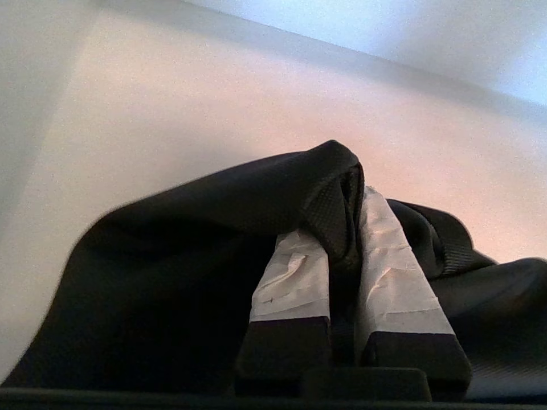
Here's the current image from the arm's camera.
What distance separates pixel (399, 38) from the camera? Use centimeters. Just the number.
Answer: 45.3
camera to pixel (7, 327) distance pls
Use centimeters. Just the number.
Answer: 19.8
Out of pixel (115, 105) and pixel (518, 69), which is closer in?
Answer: pixel (115, 105)
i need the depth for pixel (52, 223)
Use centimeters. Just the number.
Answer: 23.8
